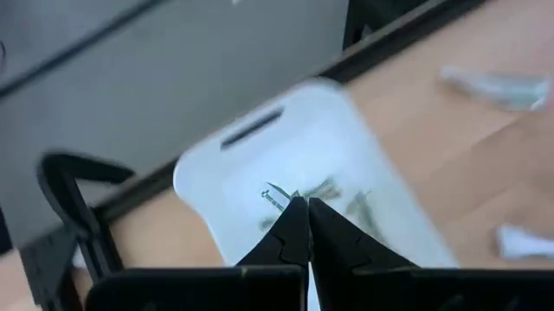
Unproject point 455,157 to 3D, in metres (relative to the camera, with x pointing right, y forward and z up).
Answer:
(0.161, 0.254, 0.001)

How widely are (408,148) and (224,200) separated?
0.181 metres

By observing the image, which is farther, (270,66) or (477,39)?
(270,66)

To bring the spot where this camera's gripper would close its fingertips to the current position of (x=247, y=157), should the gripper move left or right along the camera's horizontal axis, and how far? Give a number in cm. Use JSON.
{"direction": "left", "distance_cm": 4.0}

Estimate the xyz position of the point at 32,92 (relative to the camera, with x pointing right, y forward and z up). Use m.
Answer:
(-1.311, 1.473, 0.353)

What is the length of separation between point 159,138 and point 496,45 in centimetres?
125.1

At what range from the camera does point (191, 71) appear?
1.298 meters

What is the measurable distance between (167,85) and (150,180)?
1.167 m

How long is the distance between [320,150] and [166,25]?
4.621 ft

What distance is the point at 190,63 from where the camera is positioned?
4.287 ft

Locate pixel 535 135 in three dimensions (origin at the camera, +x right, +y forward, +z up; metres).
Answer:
(0.230, 0.249, 0.021)

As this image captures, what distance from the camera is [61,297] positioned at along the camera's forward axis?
0.253 metres

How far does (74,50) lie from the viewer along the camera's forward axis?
1.465 m

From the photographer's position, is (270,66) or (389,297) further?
(270,66)

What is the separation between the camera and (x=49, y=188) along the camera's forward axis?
0.246 m

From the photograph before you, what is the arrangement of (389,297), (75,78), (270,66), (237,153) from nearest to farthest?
(389,297)
(237,153)
(270,66)
(75,78)

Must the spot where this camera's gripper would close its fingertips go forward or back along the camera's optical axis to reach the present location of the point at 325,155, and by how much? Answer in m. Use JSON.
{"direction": "forward", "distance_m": 0.158}

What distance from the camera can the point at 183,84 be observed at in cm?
129.3

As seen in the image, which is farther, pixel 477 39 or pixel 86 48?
pixel 86 48

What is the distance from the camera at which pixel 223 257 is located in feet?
0.850

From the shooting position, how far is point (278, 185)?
267mm

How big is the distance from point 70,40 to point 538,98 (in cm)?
193.2

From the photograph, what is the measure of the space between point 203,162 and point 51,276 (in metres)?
0.180

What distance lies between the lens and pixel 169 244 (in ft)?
0.893

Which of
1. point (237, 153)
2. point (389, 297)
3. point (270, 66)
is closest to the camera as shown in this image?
point (389, 297)

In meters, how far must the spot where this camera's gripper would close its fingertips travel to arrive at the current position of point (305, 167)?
0.159

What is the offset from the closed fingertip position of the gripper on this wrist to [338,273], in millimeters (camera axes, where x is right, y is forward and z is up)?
(4, -44, -8)
